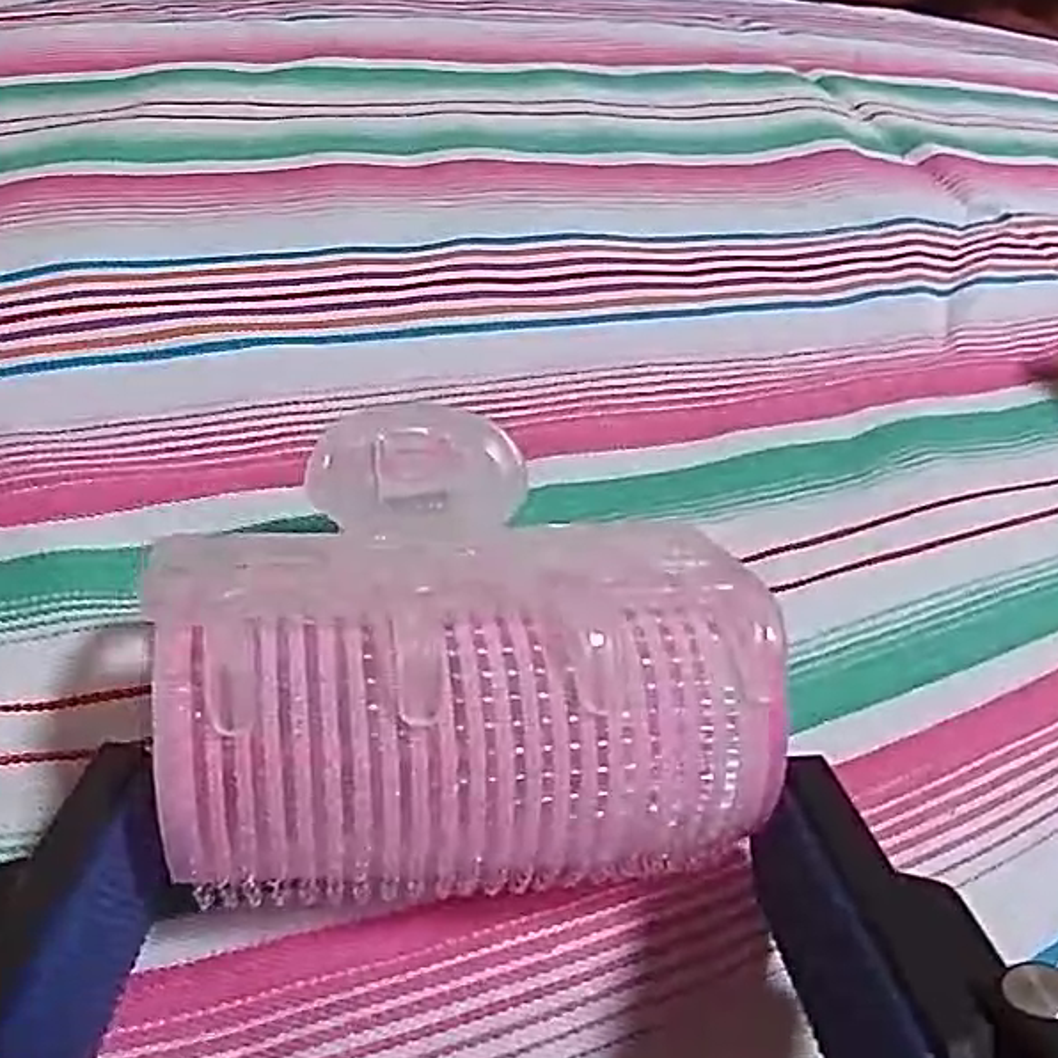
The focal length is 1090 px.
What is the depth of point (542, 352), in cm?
20.5
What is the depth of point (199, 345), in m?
0.189
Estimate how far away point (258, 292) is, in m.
0.206
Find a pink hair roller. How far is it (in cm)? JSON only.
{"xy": [465, 746], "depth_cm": 10.2}
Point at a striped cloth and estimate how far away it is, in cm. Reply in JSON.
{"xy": [306, 228], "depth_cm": 22.7}
